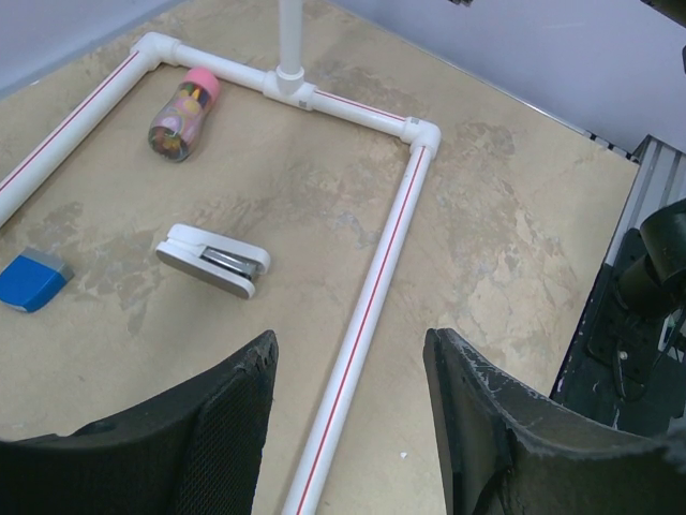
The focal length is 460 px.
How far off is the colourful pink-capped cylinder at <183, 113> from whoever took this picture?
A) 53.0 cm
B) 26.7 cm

A

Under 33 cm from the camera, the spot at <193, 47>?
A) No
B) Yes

A

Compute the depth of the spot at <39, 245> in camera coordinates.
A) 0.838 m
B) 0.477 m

B

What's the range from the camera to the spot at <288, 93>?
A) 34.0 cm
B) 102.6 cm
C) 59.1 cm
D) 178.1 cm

C

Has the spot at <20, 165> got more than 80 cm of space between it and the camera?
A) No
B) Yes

A

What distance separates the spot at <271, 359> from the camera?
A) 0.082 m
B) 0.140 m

B

